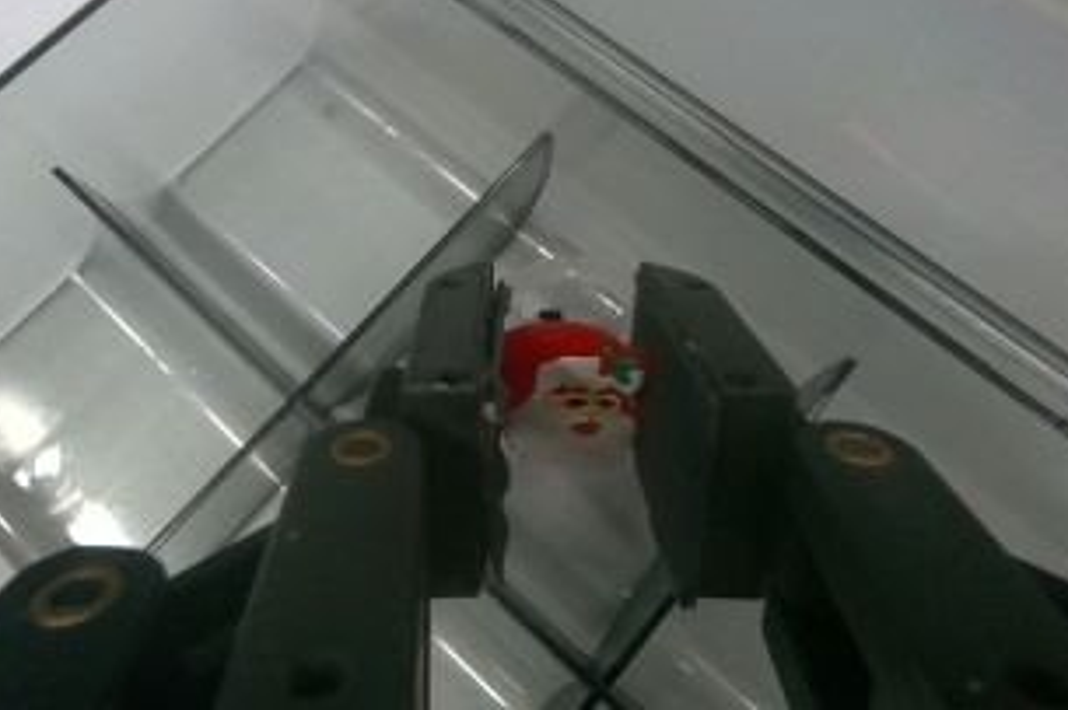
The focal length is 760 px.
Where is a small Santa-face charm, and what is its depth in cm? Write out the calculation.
Location: (569, 368)
Edges: (509, 395), (632, 395)
Size in pixels = 632 - 509 = 123 px
Physical size: about 1.3 cm
Depth = focal length * physical size / size in pixels = 760 * 1.3 / 123 = 8.0 cm
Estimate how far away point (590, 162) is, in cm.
13.7
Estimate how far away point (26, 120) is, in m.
0.118
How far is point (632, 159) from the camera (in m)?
0.131
